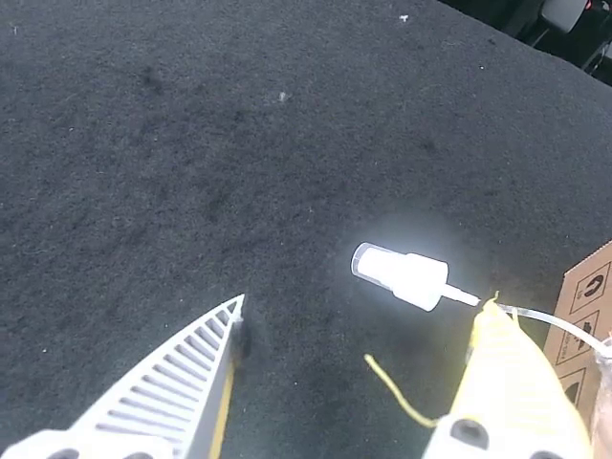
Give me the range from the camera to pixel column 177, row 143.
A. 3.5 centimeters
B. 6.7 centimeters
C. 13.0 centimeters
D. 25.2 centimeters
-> D. 25.2 centimeters
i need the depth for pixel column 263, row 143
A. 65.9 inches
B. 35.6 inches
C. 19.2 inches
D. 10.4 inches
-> D. 10.4 inches
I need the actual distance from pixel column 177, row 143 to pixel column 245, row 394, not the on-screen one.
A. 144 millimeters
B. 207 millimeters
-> A. 144 millimeters
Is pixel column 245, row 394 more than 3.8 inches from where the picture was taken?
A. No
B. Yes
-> B. Yes
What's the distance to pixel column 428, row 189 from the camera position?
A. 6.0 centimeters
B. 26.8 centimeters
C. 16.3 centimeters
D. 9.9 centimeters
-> B. 26.8 centimeters
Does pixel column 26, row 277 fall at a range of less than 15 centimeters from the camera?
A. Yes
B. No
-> B. No
